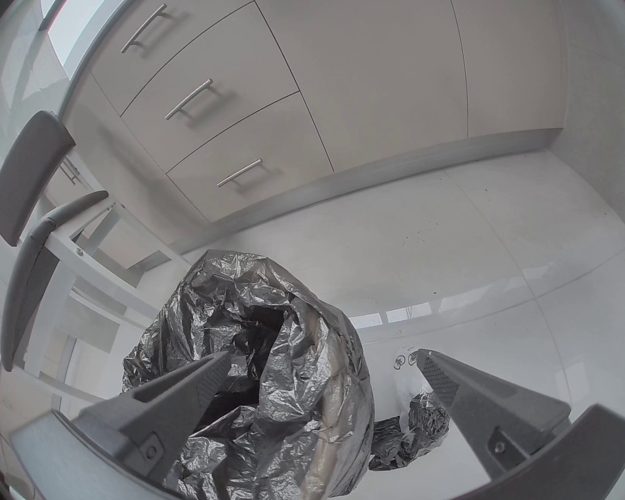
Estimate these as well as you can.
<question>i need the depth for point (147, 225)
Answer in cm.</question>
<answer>65.2 cm.</answer>
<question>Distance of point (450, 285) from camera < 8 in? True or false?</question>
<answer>False.</answer>
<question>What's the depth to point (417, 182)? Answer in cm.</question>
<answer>52.7 cm.</answer>
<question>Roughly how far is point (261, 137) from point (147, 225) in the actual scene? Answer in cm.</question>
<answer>61.0 cm.</answer>
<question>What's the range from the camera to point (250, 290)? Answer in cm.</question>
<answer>13.7 cm.</answer>
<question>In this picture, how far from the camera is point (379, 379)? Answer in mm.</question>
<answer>270 mm.</answer>
